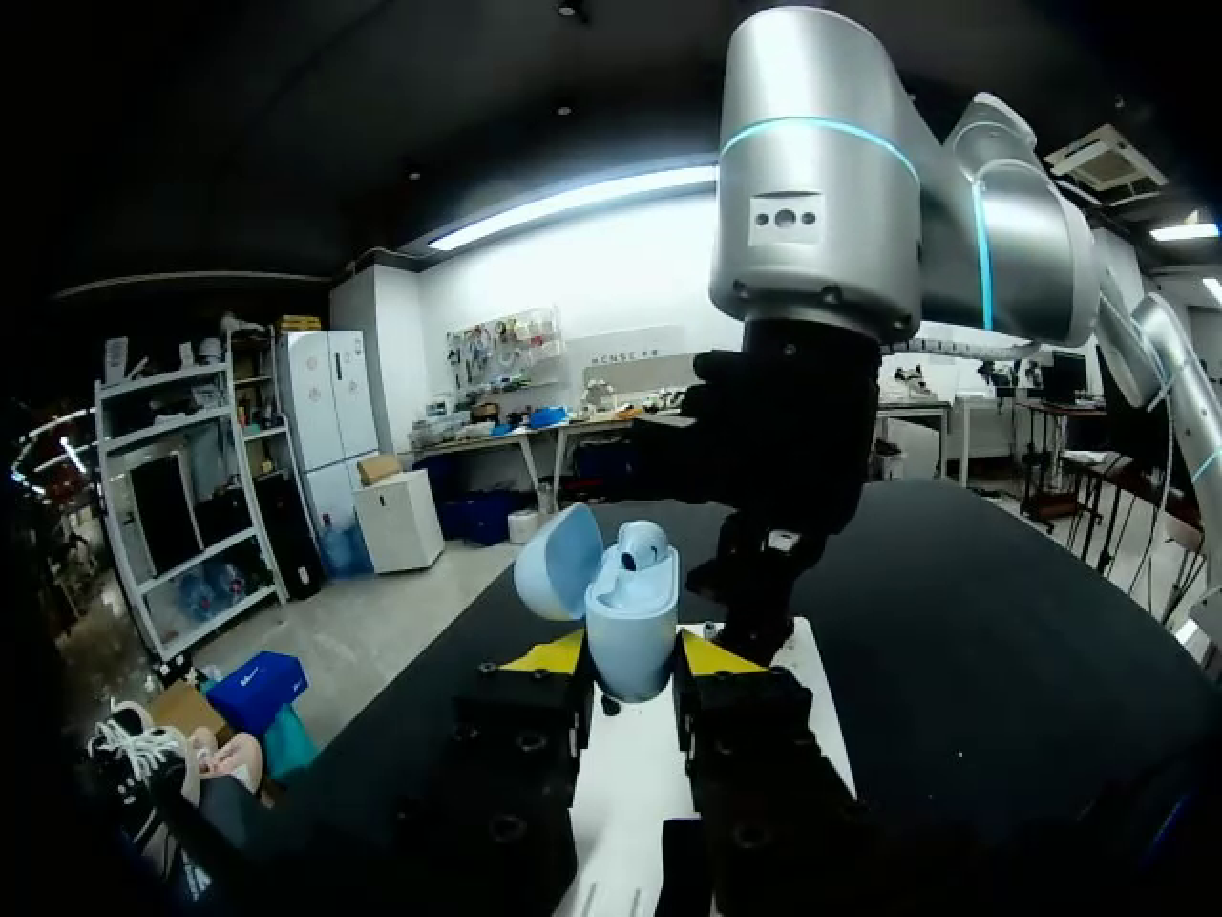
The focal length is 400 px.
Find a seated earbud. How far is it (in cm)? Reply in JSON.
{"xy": [644, 551], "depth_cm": 11.1}
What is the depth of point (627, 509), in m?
0.666
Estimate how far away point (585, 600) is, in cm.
9.7
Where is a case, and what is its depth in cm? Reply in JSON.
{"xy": [631, 619], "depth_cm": 9.2}
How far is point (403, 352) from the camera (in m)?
3.123
